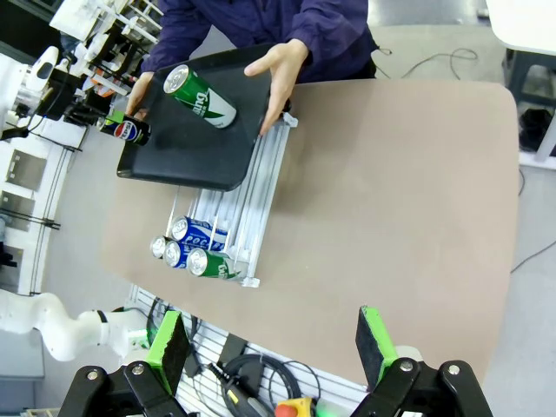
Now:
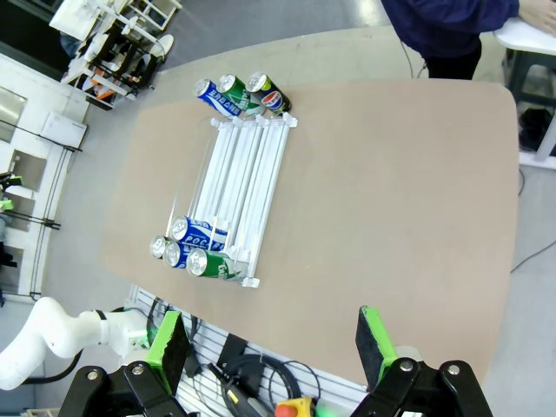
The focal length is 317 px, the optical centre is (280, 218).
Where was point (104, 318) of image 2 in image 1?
[105, 319]
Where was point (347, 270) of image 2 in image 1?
[347, 270]
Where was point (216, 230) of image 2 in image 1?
[216, 230]
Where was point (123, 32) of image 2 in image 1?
[124, 32]
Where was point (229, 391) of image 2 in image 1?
[229, 391]
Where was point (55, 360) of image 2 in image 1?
[54, 361]
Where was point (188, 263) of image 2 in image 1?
[189, 263]
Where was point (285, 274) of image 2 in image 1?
[285, 274]
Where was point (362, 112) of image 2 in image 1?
[363, 112]
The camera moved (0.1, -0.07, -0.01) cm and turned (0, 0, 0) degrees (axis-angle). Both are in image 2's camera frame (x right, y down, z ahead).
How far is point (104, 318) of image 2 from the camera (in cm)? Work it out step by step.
Match in image 1: (105, 319)
Lens distortion: too large to triangulate
Depth ≈ 86.4 cm
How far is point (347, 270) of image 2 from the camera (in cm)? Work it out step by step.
Match in image 1: (347, 270)
Lens distortion: small
Corrected for the turn = (347, 270) rotated by (0, 0, 0) degrees = (347, 270)
Disparity in x = 347 - 347 = 0 px, too small to triangulate
Depth ≈ 55.9 cm
